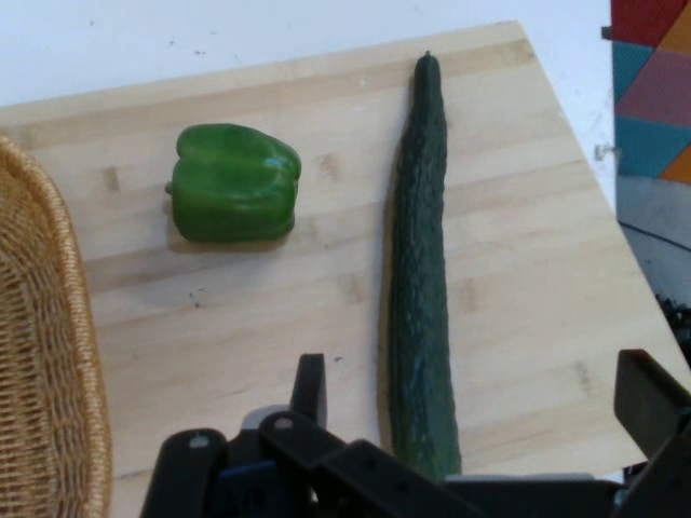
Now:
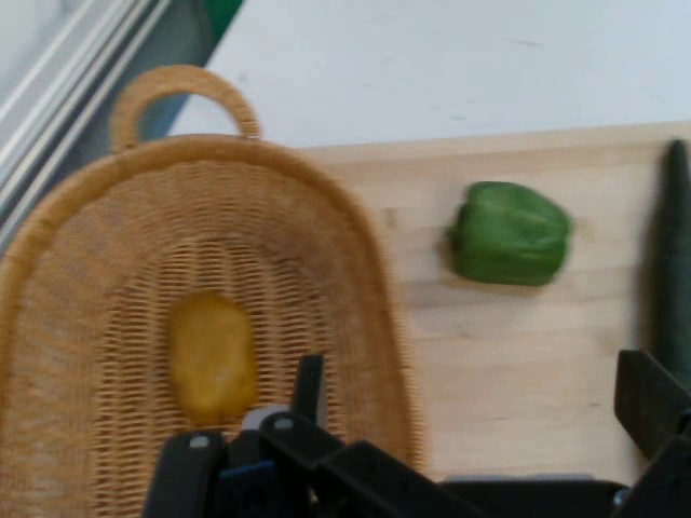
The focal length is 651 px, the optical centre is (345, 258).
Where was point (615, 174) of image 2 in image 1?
[362, 102]
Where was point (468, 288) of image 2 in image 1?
[202, 250]
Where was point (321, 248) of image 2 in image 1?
[13, 226]
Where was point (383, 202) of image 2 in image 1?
[102, 161]
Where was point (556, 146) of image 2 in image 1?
[299, 77]
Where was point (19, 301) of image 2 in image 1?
out of view
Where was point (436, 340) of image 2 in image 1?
[166, 315]
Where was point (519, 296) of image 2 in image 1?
[260, 251]
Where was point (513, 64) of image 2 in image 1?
out of view
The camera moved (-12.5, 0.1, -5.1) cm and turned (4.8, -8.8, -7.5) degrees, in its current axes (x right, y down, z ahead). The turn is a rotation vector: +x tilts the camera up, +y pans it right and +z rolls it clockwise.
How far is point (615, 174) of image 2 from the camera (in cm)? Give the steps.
Same point in image 1: (362, 102)
Lens distortion: small
Without the rotation = (362, 102) rotated by (-4.8, 8.8, 7.5) degrees = (479, 166)
Shift in x = 479 − 615 = -136 px
Pixels from centre = 479 − 345 = 134 px
Depth = (focal length × move right − pixels from centre × move ahead) / shift = (651 × (-12.5) − 134 × (-5.1)) / (-136) = (-8137.5 − (-683.4)) / (-136) = -7454.1 / (-136) = 54.8 cm
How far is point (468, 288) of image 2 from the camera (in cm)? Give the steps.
Same point in image 1: (202, 250)
Lens distortion: small
Without the rotation = (202, 250) rotated by (-4.8, 8.8, 7.5) degrees = (302, 292)
Shift in x = 302 − 468 = -166 px
Pixels from centre = 302 − 345 = -43 px
Depth = (focal length × move right − pixels from centre × move ahead) / shift = (651 × (-12.5) − (-43) × (-5.1)) / (-166) = (-8137.5 − 219.3) / (-166) = -8356.8 / (-166) = 50.3 cm
